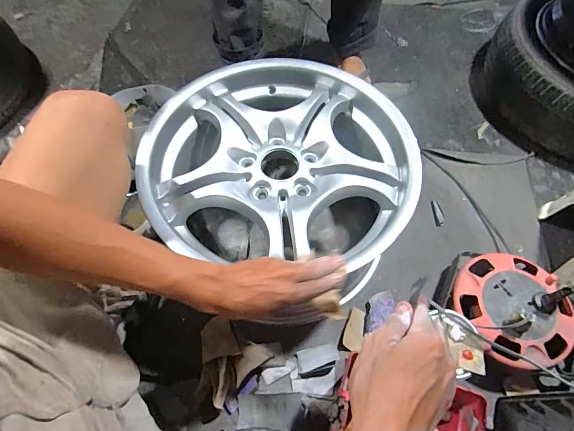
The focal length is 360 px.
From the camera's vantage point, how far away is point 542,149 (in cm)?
86.4

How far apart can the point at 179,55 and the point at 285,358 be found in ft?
2.897

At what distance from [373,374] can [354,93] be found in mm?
539

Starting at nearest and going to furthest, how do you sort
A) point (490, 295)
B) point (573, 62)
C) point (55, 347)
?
1. point (55, 347)
2. point (490, 295)
3. point (573, 62)

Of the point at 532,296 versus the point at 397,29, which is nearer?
the point at 532,296

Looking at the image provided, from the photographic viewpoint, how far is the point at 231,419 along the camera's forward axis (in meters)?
0.613

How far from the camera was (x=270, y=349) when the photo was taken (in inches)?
25.66

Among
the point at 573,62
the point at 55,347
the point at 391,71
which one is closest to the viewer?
the point at 55,347

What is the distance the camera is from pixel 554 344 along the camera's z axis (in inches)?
22.85

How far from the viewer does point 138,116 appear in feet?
2.572

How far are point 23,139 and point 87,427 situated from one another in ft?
1.010

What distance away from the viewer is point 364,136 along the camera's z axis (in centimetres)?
70.4

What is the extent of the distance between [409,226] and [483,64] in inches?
20.17

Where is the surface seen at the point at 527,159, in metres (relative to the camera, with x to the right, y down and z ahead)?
(0.563, -0.131, 0.850)

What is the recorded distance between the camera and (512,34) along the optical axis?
2.836ft

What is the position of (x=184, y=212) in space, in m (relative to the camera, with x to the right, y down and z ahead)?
(-0.157, -0.004, 0.559)

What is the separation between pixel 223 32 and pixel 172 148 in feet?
1.192

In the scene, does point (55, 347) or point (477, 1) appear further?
point (477, 1)

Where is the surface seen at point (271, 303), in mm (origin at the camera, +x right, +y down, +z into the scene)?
(-17, 100, 412)

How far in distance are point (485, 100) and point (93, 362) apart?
1027 millimetres

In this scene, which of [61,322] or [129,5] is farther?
[129,5]

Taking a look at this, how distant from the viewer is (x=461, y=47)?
41.49 inches

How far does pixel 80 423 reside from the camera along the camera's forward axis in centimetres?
32.7
